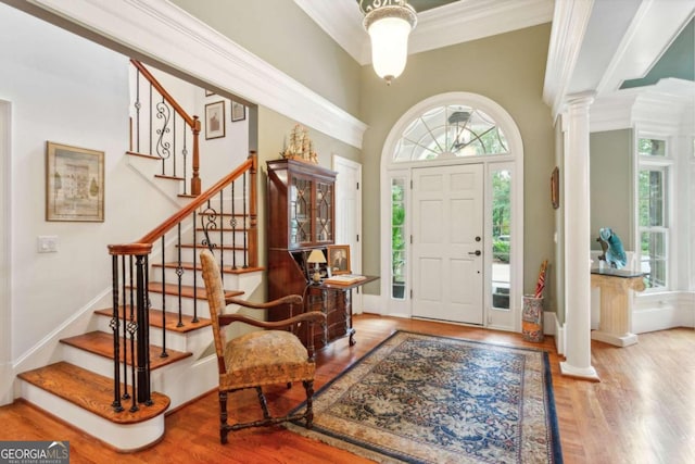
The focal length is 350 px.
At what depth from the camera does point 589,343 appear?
3080 millimetres

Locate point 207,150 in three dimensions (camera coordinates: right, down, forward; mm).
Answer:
(-1890, -1103, 4672)

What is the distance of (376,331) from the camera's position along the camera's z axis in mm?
4410

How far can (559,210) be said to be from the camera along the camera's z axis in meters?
3.72

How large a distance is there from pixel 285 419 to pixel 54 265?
2.38 m

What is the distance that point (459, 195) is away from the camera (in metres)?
4.74

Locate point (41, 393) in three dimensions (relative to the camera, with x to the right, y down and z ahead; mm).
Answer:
(-2196, 1162, 2479)

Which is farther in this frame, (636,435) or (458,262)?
(458,262)

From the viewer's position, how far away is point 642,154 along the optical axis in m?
4.49

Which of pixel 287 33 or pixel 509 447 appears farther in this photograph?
pixel 287 33

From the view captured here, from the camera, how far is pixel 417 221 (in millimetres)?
5012

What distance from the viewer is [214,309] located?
216 cm

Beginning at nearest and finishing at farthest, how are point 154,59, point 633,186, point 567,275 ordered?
point 154,59, point 567,275, point 633,186

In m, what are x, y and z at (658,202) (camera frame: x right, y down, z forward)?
(4.16, -0.39, 4.61)

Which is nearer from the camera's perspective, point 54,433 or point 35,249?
point 54,433

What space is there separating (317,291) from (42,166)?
8.40 feet

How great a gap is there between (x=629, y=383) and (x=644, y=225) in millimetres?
2612

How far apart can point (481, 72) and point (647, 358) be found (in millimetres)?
3780

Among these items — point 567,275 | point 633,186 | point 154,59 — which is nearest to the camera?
point 154,59

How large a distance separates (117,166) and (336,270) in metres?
2.44

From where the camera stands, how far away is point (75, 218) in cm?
305

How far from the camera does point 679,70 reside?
334 centimetres

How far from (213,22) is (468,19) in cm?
339
